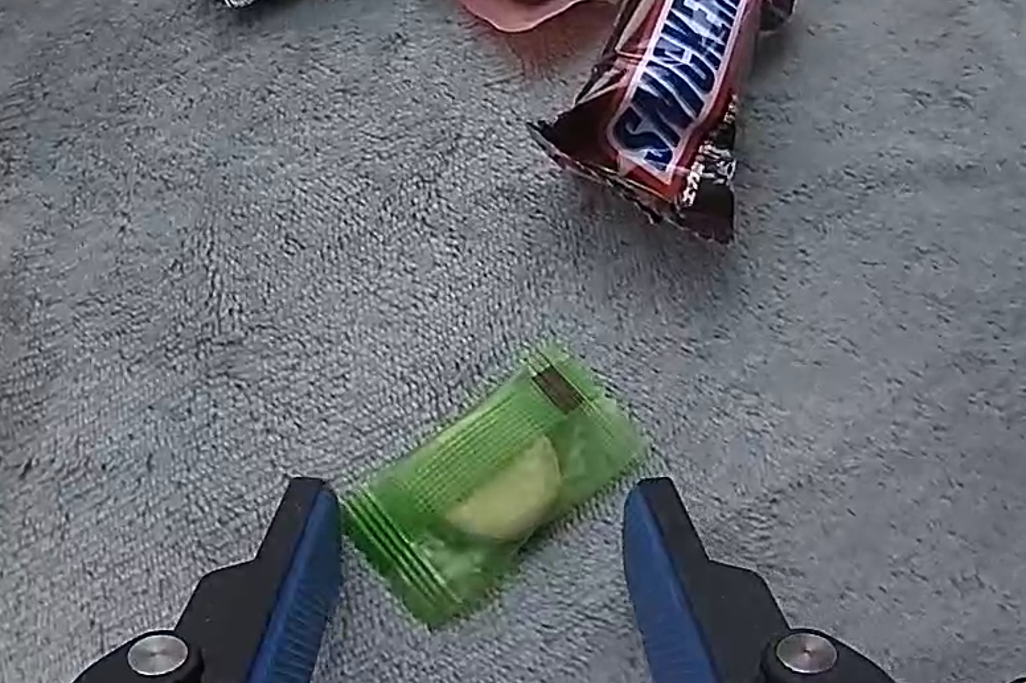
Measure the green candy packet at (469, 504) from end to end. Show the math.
Actual span: about 4.7 cm
Opposite edges: (380, 574), (608, 398)
Span in the image = sqrt((608 - 380)^2 + (574 - 398)^2) = 288 px
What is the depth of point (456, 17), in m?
0.17
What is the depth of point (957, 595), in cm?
11.9
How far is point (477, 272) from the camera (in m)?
0.14
